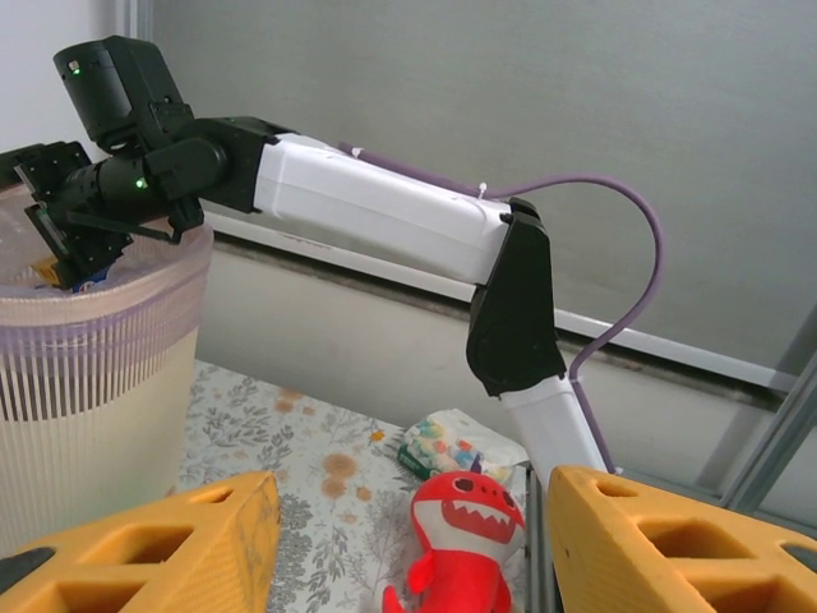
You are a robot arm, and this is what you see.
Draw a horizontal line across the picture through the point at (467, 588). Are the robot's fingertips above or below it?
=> In the picture, the robot's fingertips are above the point at (467, 588).
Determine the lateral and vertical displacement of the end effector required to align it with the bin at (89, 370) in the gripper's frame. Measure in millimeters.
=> Go 237 mm left and 129 mm down.
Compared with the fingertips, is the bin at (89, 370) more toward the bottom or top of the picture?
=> The bin at (89, 370) is closer to the top edge than the fingertips.
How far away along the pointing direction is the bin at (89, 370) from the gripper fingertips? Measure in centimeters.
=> Something like 24.1 cm.
